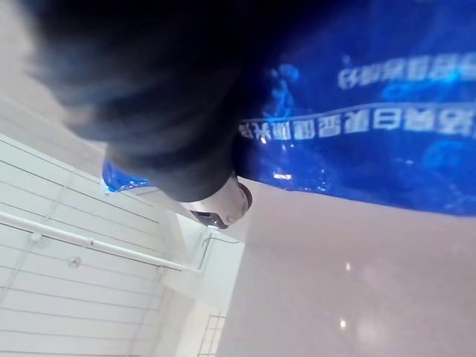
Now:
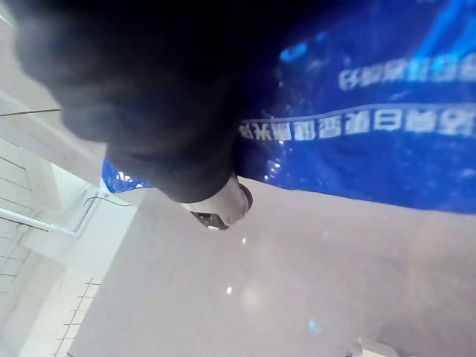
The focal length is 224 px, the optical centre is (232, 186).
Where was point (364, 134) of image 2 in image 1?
on the gripper
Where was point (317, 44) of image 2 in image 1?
on the gripper
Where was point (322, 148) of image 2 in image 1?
on the gripper
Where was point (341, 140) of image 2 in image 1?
on the gripper
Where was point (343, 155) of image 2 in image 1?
on the gripper
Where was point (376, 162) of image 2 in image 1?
on the gripper
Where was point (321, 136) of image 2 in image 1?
on the gripper
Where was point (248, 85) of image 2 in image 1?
on the gripper
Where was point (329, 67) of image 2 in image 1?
on the gripper
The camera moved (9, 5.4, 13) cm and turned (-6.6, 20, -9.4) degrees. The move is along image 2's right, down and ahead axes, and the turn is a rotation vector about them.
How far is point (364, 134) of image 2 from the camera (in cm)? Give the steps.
In image 1: it moves with the camera, so can't triangulate
Estimated depth ~ 6.3 cm
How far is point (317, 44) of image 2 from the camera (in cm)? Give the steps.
In image 1: it moves with the camera, so can't triangulate
Estimated depth ~ 5.8 cm
